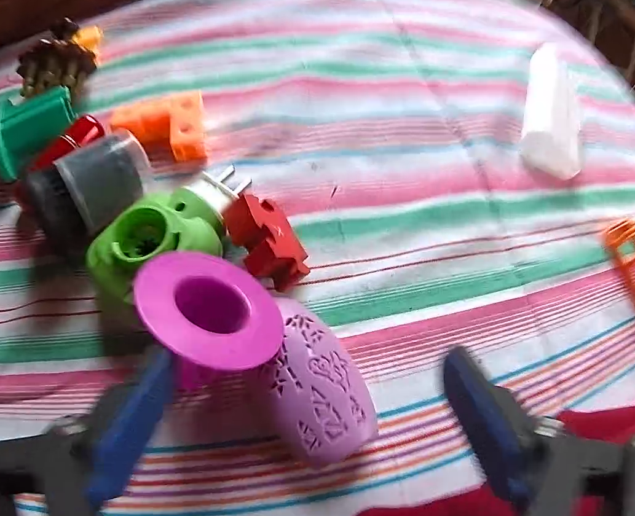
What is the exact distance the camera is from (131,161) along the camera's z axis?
167 millimetres

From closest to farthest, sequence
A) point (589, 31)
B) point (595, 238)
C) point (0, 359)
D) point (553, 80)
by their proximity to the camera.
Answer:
point (0, 359)
point (595, 238)
point (553, 80)
point (589, 31)

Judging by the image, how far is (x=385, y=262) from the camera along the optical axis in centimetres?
19.5

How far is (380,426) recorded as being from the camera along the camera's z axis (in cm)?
15.6

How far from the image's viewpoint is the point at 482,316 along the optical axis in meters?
0.19

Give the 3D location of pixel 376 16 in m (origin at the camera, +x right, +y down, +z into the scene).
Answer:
(0.058, -0.232, 0.307)

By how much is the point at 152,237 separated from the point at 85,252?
0.05m

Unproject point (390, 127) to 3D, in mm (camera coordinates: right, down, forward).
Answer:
(50, -88, 242)

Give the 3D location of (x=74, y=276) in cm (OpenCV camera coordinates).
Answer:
(-12.8, 1.1, 17.0)

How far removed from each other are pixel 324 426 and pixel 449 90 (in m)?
0.26

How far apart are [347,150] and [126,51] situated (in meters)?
0.21

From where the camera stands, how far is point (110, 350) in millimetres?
157

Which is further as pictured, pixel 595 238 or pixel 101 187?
pixel 595 238

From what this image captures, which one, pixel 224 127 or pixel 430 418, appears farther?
pixel 224 127

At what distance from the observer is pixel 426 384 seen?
167mm

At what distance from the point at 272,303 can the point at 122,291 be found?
0.06 meters

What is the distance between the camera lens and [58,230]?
14.9cm

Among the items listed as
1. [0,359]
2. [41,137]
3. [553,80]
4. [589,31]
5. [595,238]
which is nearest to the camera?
[0,359]

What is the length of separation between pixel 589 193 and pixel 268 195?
0.811 ft

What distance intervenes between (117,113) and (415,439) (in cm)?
24.7

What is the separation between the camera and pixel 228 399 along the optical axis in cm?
15.4

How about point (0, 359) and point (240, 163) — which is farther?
point (240, 163)

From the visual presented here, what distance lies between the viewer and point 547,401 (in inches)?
6.53
